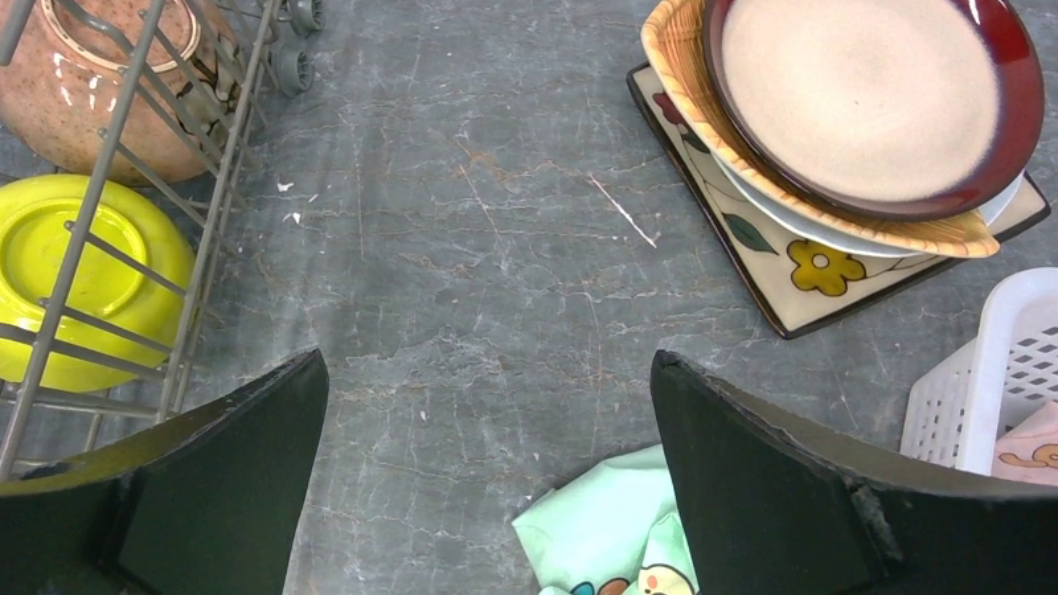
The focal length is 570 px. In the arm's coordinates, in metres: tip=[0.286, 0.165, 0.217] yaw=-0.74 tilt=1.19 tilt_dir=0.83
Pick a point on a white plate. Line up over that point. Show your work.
White plate: pixel (807, 228)
Spot straight below the gripper: (491, 430)
Error right in the picture: about 0.183 m
Error up in the picture: about 0.109 m
Picture right, in the arm's axes = (cos(yaw), sin(yaw)) = (cos(-0.74), sin(-0.74)) = (0.738, -0.674)
Picture up, in the arm's axes = (-sin(yaw), cos(yaw)) = (0.674, 0.738)
Move = error right * picture right + error up * picture up = 0.183 * (0.738, -0.674) + 0.109 * (0.674, 0.738) = (0.209, -0.043) m
Target = tip + move = (0.286, 0.165) + (0.209, -0.043) = (0.495, 0.122) m
Distance to move = sqrt(0.209^2 + (-0.043)^2) = 0.213 m
Lined up before the move (within 0.02 m)? 0.213 >= 0.02, so no
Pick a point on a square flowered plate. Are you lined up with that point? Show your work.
Square flowered plate: pixel (813, 283)
Spot straight below the gripper: (491, 430)
Error right in the picture: about 0.205 m
Error up in the picture: about 0.088 m
Picture right, in the arm's axes = (cos(yaw), sin(yaw)) = (cos(-0.74), sin(-0.74)) = (0.738, -0.674)
Picture up, in the arm's axes = (-sin(yaw), cos(yaw)) = (0.674, 0.738)
Move = error right * picture right + error up * picture up = 0.205 * (0.738, -0.674) + 0.088 * (0.674, 0.738) = (0.211, -0.073) m
Target = tip + move = (0.286, 0.165) + (0.211, -0.073) = (0.497, 0.092) m
Distance to move = sqrt(0.211^2 + (-0.073)^2) = 0.223 m
Lined up (within 0.02 m)? 0.223 >= 0.02, so no
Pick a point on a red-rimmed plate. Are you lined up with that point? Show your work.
Red-rimmed plate: pixel (911, 49)
Spot straight below the gripper: (491, 430)
Error right in the picture: about 0.256 m
Error up in the picture: about 0.219 m
Picture right, in the arm's axes = (cos(yaw), sin(yaw)) = (cos(-0.74), sin(-0.74)) = (0.738, -0.674)
Picture up, in the arm's axes = (-sin(yaw), cos(yaw)) = (0.674, 0.738)
Move = error right * picture right + error up * picture up = 0.256 * (0.738, -0.674) + 0.219 * (0.674, 0.738) = (0.337, -0.011) m
Target = tip + move = (0.286, 0.165) + (0.337, -0.011) = (0.623, 0.154) m
Distance to move = sqrt(0.337^2 + (-0.011)^2) = 0.337 m
Lined up (within 0.02 m)? 0.337 >= 0.02, so no
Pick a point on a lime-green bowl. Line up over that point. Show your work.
Lime-green bowl: pixel (8, 237)
Spot straight below the gripper: (491, 430)
Error right in the picture: about -0.211 m
Error up in the picture: about 0.073 m
Picture right, in the arm's axes = (cos(yaw), sin(yaw)) = (cos(-0.74), sin(-0.74)) = (0.738, -0.674)
Picture up, in the arm's axes = (-sin(yaw), cos(yaw)) = (0.674, 0.738)
Move = error right * picture right + error up * picture up = -0.211 * (0.738, -0.674) + 0.073 * (0.674, 0.738) = (-0.107, 0.196) m
Target = tip + move = (0.286, 0.165) + (-0.107, 0.196) = (0.179, 0.361) m
Distance to move = sqrt((-0.107)^2 + 0.196^2) = 0.223 m
Lined up before the move (within 0.02 m)? 0.223 >= 0.02, so no
